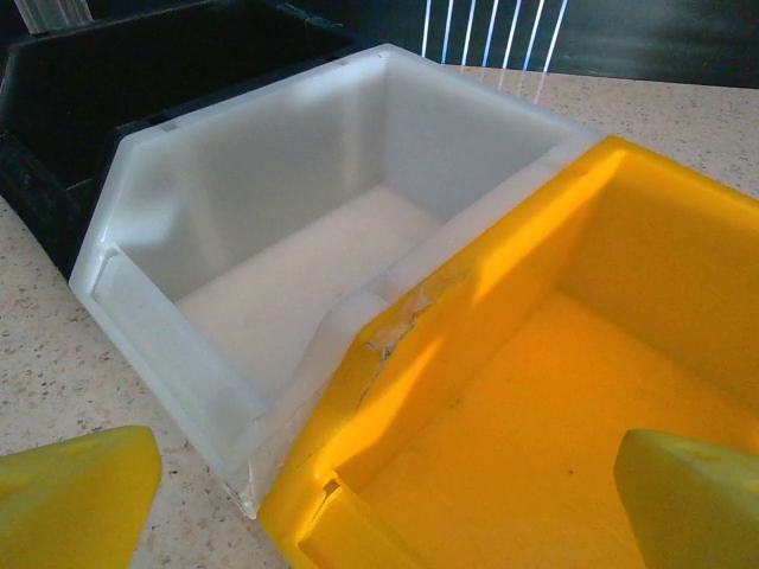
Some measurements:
(1) Suppose the image is mirrored so that its left and right trade places. Is the black bin at [49, 177] then on the left or right side? Answer in JSON.
Solution: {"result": "right"}
(2) Turning the photo upside down by spinning it 180 degrees, on which side would the white bin at [142, 315] appear, right or left? Answer in JSON.
Solution: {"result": "right"}
